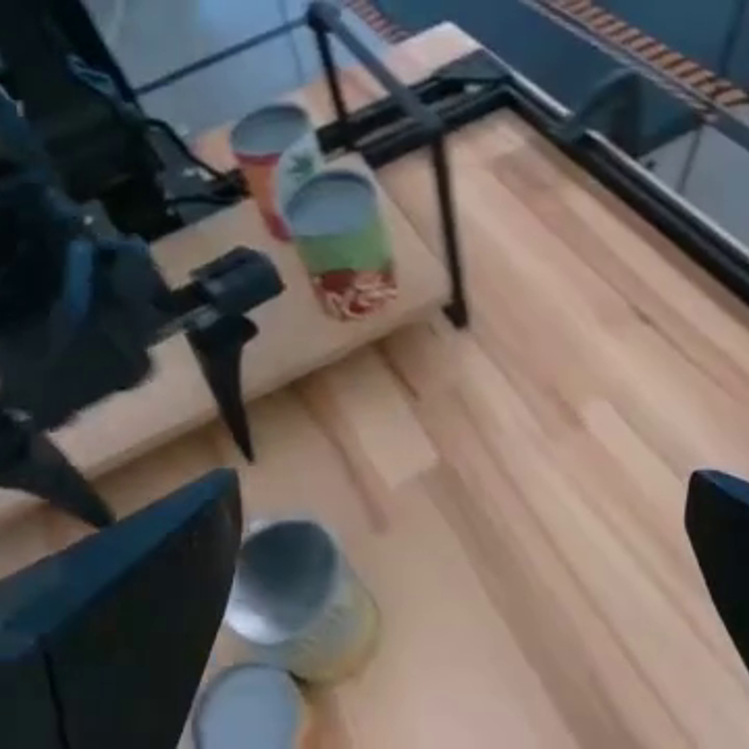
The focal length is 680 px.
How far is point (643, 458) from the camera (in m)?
0.441
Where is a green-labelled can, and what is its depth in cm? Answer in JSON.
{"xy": [336, 219], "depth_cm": 43.1}
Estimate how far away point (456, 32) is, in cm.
76.6
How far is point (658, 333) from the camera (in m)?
0.494
